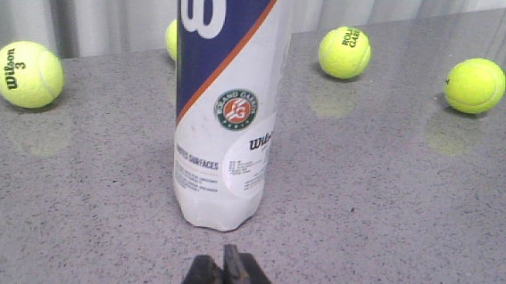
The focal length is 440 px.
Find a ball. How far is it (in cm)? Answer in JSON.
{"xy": [27, 70], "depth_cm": 43.4}
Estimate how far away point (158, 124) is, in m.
0.47
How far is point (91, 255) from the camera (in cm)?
32.2
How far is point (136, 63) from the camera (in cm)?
58.9
